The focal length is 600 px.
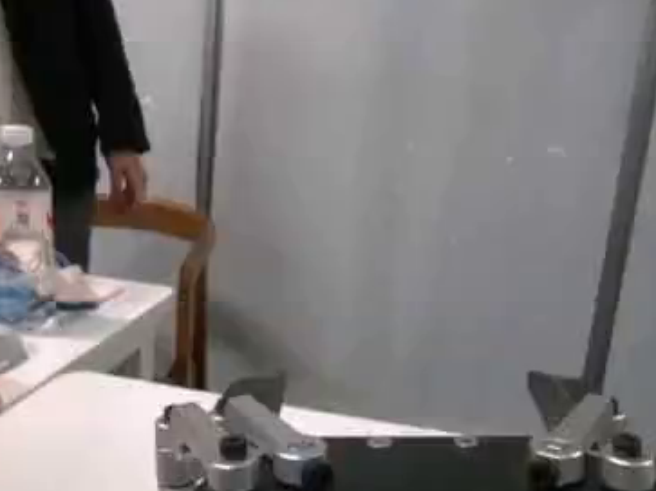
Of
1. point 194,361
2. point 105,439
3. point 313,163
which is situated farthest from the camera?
point 313,163

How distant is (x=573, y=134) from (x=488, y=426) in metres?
0.92

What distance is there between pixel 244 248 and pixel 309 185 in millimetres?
288

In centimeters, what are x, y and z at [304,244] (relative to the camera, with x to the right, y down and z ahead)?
(-6.8, -0.3, 184.3)

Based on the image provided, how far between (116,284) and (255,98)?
1.04 m

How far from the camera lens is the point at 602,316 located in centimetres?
169.8

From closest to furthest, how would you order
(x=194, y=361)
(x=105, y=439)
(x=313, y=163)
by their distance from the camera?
(x=105, y=439) → (x=194, y=361) → (x=313, y=163)

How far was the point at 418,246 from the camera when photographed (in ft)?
5.82

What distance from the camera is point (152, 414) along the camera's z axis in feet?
1.79

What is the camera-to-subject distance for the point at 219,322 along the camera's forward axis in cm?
194.3

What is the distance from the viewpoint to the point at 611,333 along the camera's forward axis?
170.3cm

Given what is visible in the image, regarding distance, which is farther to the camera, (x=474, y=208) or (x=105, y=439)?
(x=474, y=208)

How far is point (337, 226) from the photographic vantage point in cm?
181.4

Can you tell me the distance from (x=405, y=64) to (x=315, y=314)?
80.4cm

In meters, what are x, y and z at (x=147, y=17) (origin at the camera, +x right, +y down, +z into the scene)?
(-0.537, -0.685, 1.818)

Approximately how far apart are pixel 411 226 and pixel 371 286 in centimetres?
22.1

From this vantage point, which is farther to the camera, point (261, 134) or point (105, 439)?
point (261, 134)

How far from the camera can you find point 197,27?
179.5cm

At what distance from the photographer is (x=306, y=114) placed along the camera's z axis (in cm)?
177.6

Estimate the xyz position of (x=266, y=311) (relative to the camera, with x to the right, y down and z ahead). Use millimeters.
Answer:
(-189, 207, 1904)

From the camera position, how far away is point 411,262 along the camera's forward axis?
5.865 ft

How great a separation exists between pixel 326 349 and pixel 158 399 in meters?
1.34

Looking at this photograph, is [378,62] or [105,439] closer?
[105,439]
